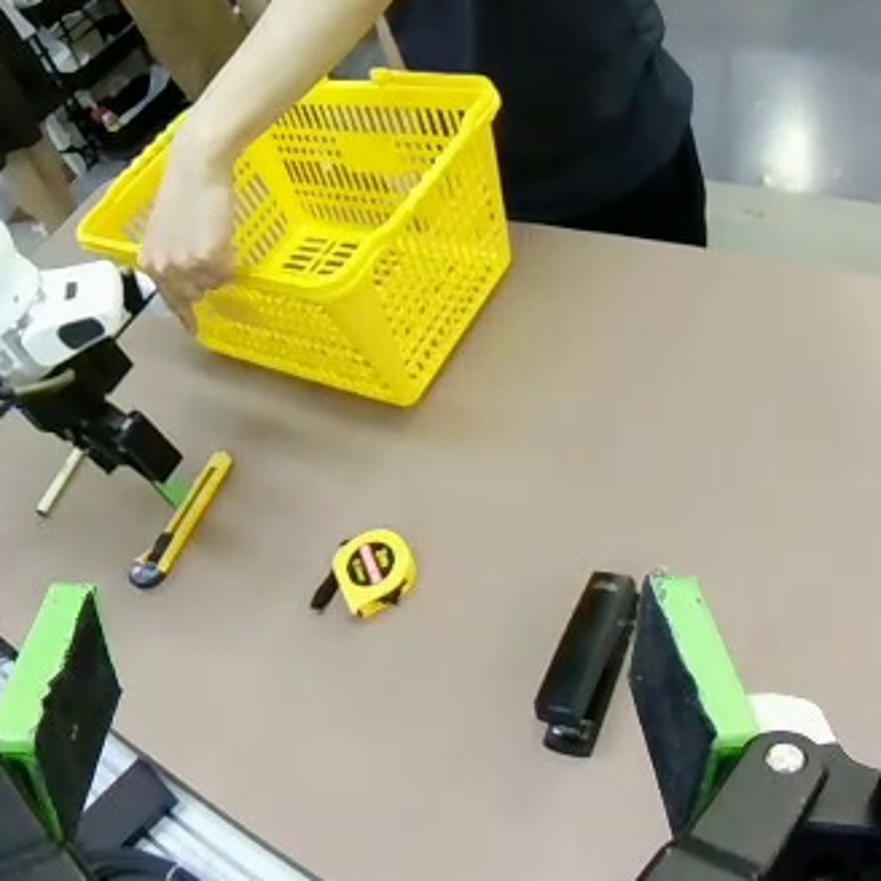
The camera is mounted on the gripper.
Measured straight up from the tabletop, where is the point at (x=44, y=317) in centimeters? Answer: 26.7
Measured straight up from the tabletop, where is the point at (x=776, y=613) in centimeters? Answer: 0.0
